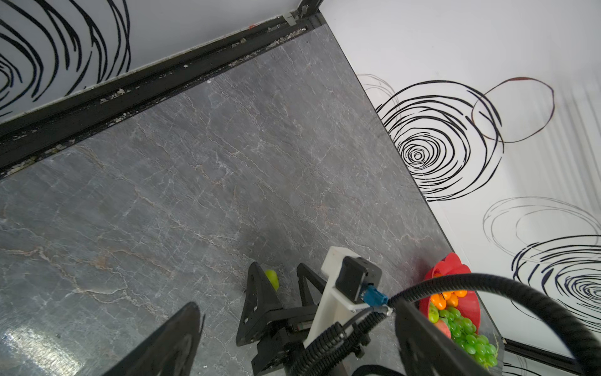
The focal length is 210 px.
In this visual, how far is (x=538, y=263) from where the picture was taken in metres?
0.546

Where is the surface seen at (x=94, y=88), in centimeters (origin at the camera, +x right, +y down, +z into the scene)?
(-25.6, -12.0, 26.3)

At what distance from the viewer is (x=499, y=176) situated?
491 millimetres

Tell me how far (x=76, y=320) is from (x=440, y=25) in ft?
2.212

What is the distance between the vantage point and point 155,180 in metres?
0.255

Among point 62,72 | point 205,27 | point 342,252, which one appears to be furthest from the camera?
point 205,27

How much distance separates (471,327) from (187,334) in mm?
659

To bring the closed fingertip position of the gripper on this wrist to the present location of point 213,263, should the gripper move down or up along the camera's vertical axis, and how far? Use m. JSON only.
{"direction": "down", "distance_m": 0.038}

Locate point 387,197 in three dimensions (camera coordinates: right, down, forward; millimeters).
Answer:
(211, 15, 498)

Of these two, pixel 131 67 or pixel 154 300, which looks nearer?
pixel 154 300

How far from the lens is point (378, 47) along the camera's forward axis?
0.482 meters

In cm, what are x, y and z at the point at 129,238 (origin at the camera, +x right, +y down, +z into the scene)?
(-18.9, 5.0, 23.4)

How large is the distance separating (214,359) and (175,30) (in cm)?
40.0

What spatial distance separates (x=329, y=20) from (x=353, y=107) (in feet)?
0.686

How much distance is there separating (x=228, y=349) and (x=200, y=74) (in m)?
0.362

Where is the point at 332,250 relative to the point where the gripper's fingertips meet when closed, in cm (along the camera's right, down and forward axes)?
(3.4, 0.4, 11.3)

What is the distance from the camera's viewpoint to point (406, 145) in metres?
0.575

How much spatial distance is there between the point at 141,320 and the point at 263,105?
313 millimetres

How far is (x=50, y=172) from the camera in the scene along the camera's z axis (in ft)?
0.683

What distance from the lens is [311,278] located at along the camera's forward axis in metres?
0.294

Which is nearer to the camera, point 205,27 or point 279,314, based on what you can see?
point 279,314

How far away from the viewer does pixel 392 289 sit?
456 millimetres

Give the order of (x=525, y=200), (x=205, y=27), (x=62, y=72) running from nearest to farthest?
1. (x=62, y=72)
2. (x=205, y=27)
3. (x=525, y=200)

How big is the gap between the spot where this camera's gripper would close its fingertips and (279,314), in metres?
0.123

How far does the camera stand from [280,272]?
12.74 inches

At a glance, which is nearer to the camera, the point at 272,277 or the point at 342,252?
the point at 342,252

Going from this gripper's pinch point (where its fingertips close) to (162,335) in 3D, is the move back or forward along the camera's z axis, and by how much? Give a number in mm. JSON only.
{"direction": "back", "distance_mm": 21}
